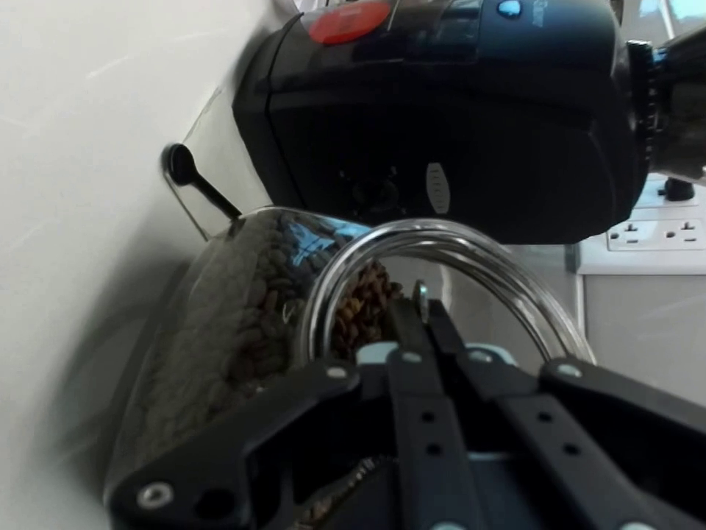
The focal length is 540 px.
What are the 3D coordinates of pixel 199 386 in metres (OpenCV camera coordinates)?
(-0.055, 0.044, 0.191)

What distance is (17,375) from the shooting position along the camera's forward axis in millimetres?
192

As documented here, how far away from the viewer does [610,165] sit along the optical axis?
308 millimetres

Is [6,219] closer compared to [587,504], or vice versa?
[587,504]

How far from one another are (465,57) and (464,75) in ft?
0.03

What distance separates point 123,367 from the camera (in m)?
0.24

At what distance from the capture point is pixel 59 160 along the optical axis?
0.21 m

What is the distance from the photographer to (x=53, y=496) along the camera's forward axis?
208 millimetres

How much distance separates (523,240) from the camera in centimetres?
37.0

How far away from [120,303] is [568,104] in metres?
0.25

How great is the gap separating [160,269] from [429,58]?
0.18 meters

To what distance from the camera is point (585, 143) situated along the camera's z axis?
296mm

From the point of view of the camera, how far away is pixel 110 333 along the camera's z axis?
23.6 centimetres

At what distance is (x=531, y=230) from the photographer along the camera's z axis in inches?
14.12

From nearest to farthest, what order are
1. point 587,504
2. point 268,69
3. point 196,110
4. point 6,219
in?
1. point 587,504
2. point 6,219
3. point 196,110
4. point 268,69

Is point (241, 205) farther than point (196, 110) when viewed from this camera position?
Yes

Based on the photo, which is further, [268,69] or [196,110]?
[268,69]

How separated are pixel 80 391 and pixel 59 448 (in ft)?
0.08

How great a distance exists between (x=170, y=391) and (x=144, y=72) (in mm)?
156

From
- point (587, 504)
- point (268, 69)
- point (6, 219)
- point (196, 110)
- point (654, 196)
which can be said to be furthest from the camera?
point (654, 196)

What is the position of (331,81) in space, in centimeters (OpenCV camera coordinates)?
(-1.3, -10.5, 31.0)

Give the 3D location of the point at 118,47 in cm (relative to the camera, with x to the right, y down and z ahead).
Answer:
(-10.7, -9.9, 24.1)

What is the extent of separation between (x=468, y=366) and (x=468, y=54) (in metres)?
0.22
